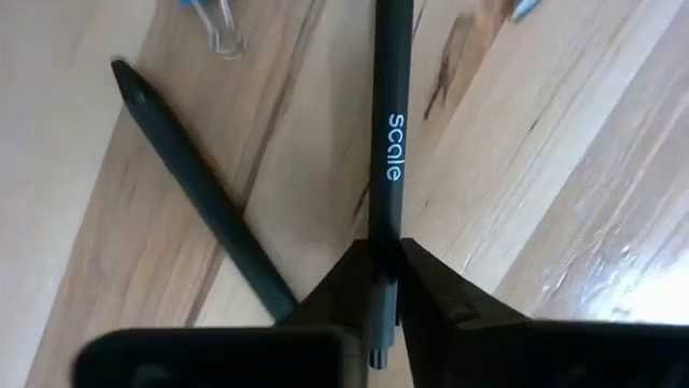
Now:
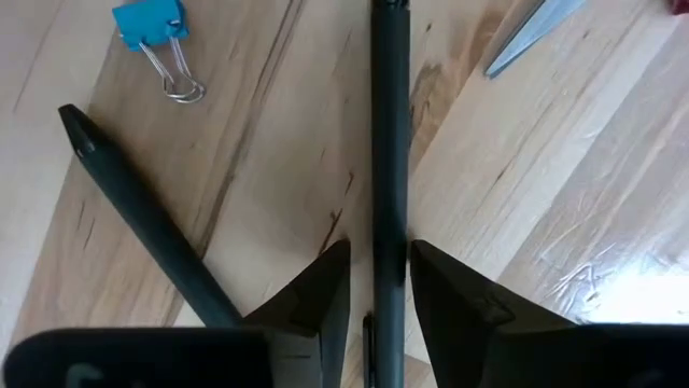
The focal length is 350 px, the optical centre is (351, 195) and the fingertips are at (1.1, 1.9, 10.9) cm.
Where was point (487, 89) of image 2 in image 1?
[518, 38]
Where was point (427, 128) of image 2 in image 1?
[461, 80]
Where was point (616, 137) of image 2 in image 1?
[646, 85]
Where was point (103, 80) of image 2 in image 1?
[152, 35]
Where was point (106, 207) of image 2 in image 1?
[152, 160]
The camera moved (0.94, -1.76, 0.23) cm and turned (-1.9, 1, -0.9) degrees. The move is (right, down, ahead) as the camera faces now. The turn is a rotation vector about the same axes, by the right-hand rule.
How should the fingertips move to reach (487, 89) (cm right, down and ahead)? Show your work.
Match in image 1: (518, 38)
Lens distortion: small
With the camera's turn undone = (518, 38) rotated by (1.9, -1, 0.9) degrees = (516, 28)
Disparity in y = 28 - 89 = -61 px
Pixels from centre = 28 - 195 = -167 px
Depth = (focal length * move down - pixels from centre * move ahead) / disparity = (350 * (-1.76) - (-167) * 0.23) / (-61) = (-616 - (-38.41)) / (-61) = -577.59 / (-61) = 9.5 cm
Right of the camera = (x - centre x) * depth / focal length = (487 - 351) * 9.5 / 350 = 3.7 cm
Down from the camera = (y - centre y) * depth / focal length = (89 - 195) * 9.5 / 350 = -2.9 cm
From the fingertips = (right, down, depth) - fingertips = (3.7, -2.9, 9.5) - (1.1, 1.9, 10.9) = (2.6, -4.8, -1.4) cm
If I closed now, would that point be between the fingertips? no
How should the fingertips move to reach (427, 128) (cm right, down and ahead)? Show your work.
Match in image 1: (461, 80)
Lens distortion: small
With the camera's turn undone = (461, 80) rotated by (1.9, -1, 0.9) degrees = (457, 69)
Disparity in y = 69 - 128 = -59 px
Pixels from centre = 69 - 195 = -126 px
Depth = (focal length * move down - pixels from centre * move ahead) / disparity = (350 * (-1.76) - (-126) * 0.23) / (-59) = (-616 - (-28.98)) / (-59) = -587.02 / (-59) = 9.9 cm
Right of the camera = (x - centre x) * depth / focal length = (427 - 351) * 9.9 / 350 = 2.1 cm
Down from the camera = (y - centre y) * depth / focal length = (128 - 195) * 9.9 / 350 = -1.9 cm
From the fingertips = (right, down, depth) - fingertips = (2.1, -1.9, 9.9) - (1.1, 1.9, 10.9) = (1.0, -3.8, -1.0) cm
If I closed now, would that point be between the fingertips? no
